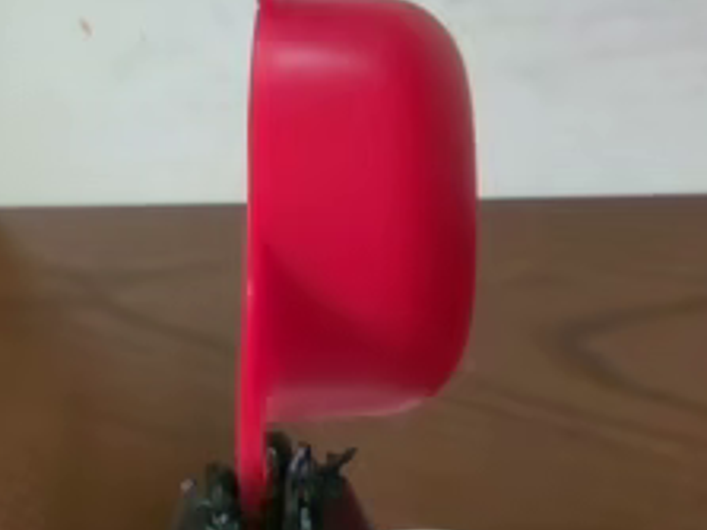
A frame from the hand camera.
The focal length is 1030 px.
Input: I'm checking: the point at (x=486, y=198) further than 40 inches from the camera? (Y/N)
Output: N
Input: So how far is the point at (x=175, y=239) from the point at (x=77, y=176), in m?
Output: approximately 0.17 meters
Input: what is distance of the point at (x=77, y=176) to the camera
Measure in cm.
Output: approximately 90 centimeters
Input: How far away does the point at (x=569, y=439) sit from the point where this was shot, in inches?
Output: approximately 18 inches
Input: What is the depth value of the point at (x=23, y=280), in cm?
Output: approximately 86 centimeters
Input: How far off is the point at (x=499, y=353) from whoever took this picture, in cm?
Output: approximately 52 centimeters
